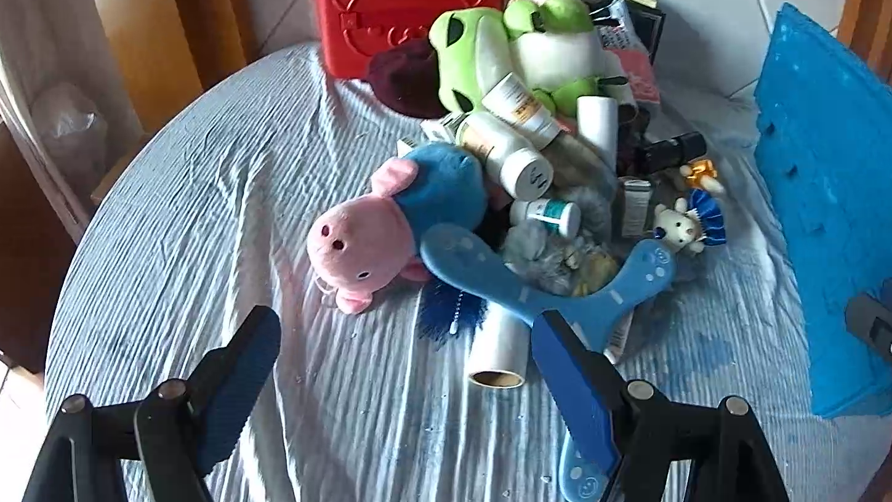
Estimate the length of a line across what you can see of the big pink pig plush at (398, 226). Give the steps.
True size ≈ 16.1 cm
Edges: (327, 286), (477, 161)
Apparent size = √((477 − 327)² + (286 − 161)²) = 195 px
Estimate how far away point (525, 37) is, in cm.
37.3
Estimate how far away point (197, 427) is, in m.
0.061
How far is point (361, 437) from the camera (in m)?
0.258
